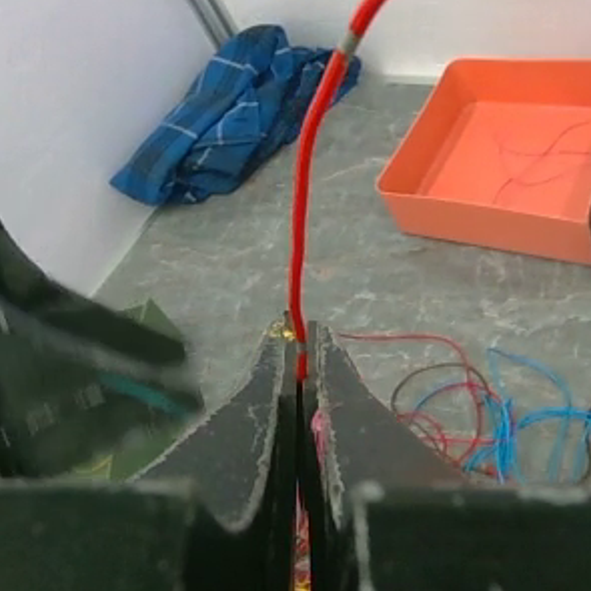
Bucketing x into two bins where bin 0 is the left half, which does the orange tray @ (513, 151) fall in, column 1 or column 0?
column 1
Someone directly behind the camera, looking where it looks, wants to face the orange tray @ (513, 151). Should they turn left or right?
right
